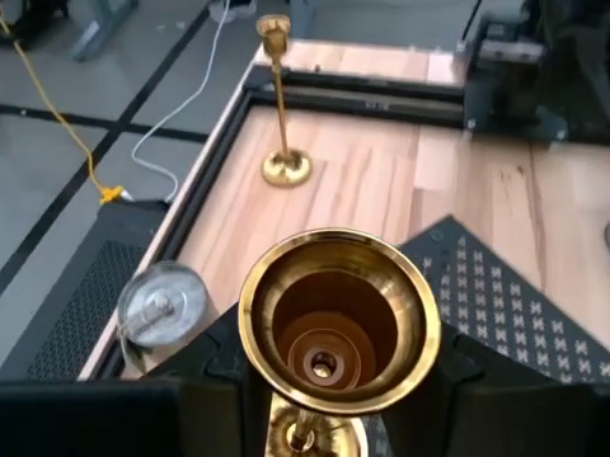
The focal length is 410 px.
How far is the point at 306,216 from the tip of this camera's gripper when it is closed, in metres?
0.390

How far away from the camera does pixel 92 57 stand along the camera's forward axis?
238.9 centimetres

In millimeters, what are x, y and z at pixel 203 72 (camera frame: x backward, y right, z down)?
(-2234, -556, -855)

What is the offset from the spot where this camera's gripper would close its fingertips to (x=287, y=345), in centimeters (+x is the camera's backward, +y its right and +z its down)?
(1.4, -0.8, 0.7)

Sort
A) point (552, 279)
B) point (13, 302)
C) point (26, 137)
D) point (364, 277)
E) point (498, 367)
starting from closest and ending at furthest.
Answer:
point (498, 367)
point (364, 277)
point (552, 279)
point (13, 302)
point (26, 137)

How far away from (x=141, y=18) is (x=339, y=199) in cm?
276.0

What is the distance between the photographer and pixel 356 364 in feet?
0.309

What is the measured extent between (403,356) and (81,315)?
2.128ft

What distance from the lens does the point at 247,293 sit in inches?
3.09

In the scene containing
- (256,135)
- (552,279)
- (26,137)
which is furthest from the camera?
(26,137)

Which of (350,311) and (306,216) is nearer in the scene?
(350,311)

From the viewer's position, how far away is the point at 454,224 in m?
0.314

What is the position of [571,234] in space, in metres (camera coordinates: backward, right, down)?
(-0.472, 0.297, 0.006)

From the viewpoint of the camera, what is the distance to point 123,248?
0.677 meters

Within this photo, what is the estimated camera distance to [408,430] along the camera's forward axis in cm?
7.6

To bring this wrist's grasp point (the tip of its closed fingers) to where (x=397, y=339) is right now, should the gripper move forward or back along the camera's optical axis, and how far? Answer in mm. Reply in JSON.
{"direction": "back", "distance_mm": 31}

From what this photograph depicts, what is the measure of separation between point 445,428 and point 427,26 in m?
2.652

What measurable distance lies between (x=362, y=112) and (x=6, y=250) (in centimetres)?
159.7

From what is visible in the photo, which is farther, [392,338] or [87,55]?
[87,55]

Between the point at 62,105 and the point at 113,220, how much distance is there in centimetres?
180.4

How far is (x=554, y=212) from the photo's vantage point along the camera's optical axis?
49.1 centimetres

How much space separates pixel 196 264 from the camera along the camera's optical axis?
461 mm

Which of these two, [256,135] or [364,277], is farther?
[256,135]

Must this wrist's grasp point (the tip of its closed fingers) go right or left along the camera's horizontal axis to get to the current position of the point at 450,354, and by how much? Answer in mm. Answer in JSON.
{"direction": "right", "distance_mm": 19}

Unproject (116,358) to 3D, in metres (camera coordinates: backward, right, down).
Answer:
(-0.381, -0.181, 0.125)

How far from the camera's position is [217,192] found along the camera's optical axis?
527 mm

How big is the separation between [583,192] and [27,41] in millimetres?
3134
